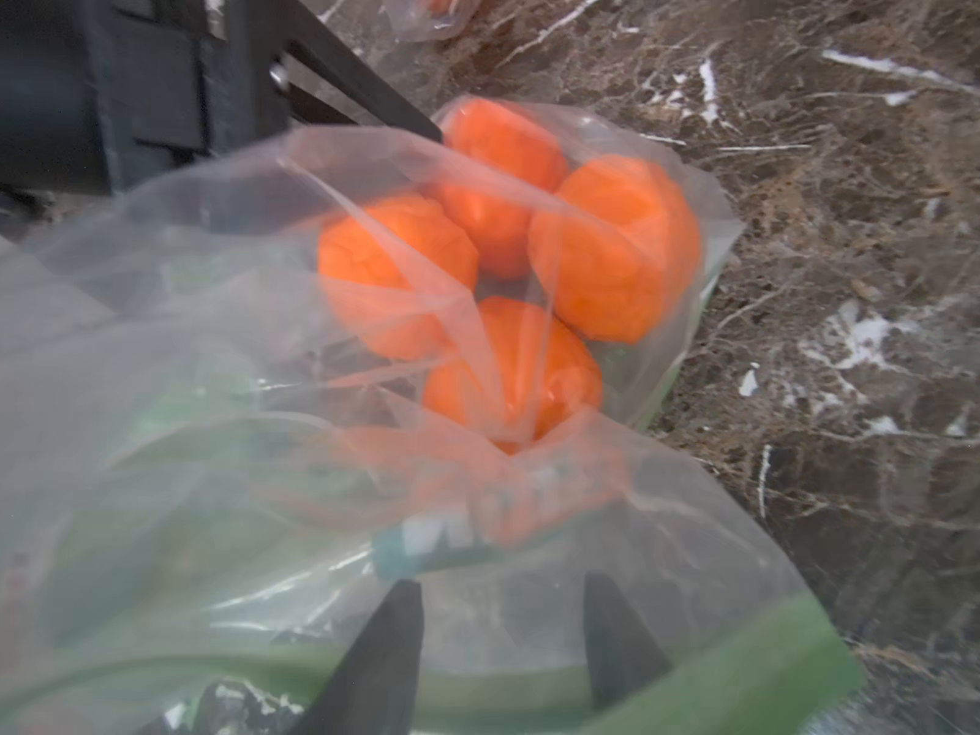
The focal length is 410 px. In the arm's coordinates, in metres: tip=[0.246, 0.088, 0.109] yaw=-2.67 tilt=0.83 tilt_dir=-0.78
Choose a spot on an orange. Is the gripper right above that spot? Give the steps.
Orange: at (616, 261)
Spot straight below the gripper: (578, 554)
Error right in the image ≈ 0.029 m
Error up in the image ≈ 0.102 m
Image right, in the arm's axes = (cos(yaw), sin(yaw)) = (cos(-2.67), sin(-2.67)) = (-0.891, -0.454)
Image up, in the arm's axes = (-sin(yaw), cos(yaw)) = (0.454, -0.891)
Move = error right × image right + error up × image up = 0.029 × (-0.891, -0.454) + 0.102 × (0.454, -0.891) = (0.020, -0.104) m
Target = tip + move = (0.246, 0.088) + (0.020, -0.104) = (0.266, -0.016) m
Length of the move = √(0.020² + (-0.104)²) = 0.106 m
Lined up (within 0.02 m)? 0.106 ≥ 0.02, so no
